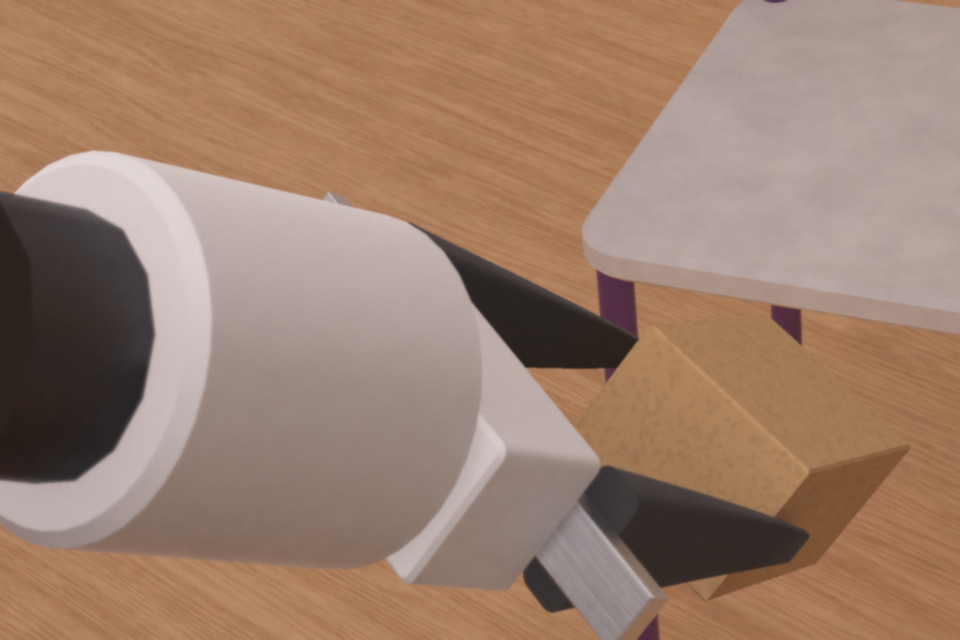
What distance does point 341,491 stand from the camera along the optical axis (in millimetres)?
490

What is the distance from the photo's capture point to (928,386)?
2.460 m

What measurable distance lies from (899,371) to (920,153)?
0.578 metres

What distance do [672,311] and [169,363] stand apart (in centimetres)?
216.0

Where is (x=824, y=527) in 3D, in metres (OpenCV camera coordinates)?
(0.086, 0.052, 0.644)

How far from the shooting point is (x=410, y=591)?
2.285 m

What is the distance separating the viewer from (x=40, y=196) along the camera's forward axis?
48.6 centimetres

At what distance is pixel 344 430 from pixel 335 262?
3.2cm

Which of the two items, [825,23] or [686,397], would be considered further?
[825,23]

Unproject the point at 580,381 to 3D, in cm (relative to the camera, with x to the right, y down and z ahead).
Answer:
(9.8, 6.0, 251.9)

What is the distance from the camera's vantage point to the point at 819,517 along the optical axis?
2.074 feet

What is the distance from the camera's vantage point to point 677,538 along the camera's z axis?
22.02 inches

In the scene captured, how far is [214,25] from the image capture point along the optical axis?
320.4 cm

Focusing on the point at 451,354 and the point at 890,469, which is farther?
the point at 890,469

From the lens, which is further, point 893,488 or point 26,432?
point 893,488

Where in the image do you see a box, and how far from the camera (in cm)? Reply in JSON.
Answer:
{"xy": [744, 430], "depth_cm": 60.0}

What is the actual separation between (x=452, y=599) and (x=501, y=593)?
0.143 ft

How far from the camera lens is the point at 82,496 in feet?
1.534
